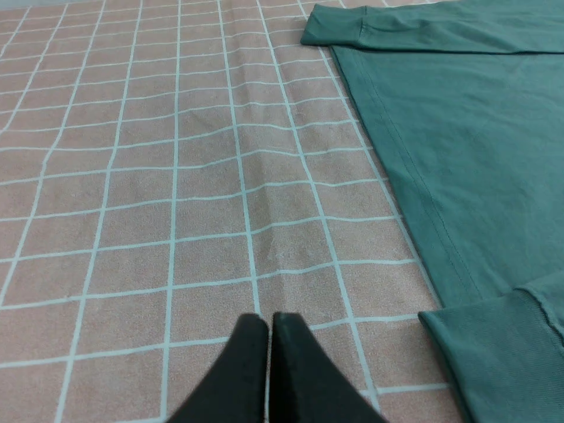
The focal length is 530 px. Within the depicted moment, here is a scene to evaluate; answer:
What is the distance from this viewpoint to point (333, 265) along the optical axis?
0.30 metres

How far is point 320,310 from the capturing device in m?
0.28

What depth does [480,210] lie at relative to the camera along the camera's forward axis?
338 mm

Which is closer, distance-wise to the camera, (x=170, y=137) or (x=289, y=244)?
(x=289, y=244)

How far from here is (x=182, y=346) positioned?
0.27 metres

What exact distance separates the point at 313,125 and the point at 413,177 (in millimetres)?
97

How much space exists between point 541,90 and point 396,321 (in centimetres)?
28.1

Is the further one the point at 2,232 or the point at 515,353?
the point at 2,232

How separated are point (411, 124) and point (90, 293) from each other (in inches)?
10.50

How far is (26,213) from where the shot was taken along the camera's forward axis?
0.35m

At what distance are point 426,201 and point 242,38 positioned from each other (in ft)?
1.02

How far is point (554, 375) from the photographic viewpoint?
0.797ft

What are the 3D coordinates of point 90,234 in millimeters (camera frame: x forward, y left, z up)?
(335, 122, -15)

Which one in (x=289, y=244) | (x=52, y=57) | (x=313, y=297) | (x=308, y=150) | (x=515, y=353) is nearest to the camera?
(x=515, y=353)

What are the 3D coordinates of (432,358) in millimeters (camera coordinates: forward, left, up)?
(257, -71, -70)

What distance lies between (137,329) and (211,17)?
0.45 meters

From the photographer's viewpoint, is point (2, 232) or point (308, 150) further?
point (308, 150)

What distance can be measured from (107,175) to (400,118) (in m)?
0.23

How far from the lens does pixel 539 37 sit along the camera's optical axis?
52.3 centimetres

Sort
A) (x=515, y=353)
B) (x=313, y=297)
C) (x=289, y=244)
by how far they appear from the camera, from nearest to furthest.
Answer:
1. (x=515, y=353)
2. (x=313, y=297)
3. (x=289, y=244)

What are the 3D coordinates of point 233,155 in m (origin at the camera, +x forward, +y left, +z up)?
(0.397, 0.036, 0.042)

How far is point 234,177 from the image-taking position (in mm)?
376

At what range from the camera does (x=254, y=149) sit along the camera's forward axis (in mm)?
401
